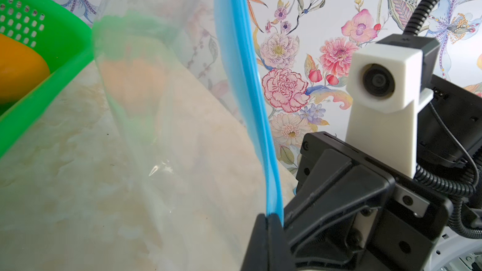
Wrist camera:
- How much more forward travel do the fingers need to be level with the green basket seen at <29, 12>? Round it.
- 9 inches or so.
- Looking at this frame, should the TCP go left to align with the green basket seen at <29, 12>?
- yes
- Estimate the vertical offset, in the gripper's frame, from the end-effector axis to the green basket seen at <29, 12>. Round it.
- Go 3 inches up.
